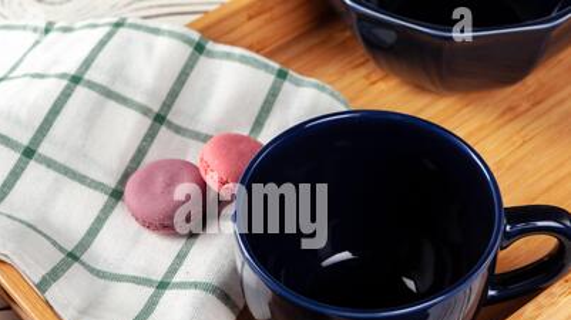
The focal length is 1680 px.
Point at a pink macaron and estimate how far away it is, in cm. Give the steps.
Location: (161, 192)
Opposite edges: (135, 219), (191, 162)
Apparent span = sqrt((191 - 135)**2 + (219 - 162)**2) = 80 px
Physical span ~ 3.9 cm
Distance = focal length * physical span / apparent span = 1680 * 3.9 / 80 = 81.9 cm
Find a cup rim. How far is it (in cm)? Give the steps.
Location: (366, 312)
Opposite edges: (235, 229), (503, 212)
Apparent span = sqrt((503 - 235)**2 + (229 - 212)**2) = 269 px
Physical span ~ 11.4 cm
Distance = focal length * physical span / apparent span = 1680 * 11.4 / 269 = 71.2 cm
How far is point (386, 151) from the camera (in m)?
0.79
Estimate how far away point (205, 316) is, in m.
0.78
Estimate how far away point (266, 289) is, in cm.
72.0
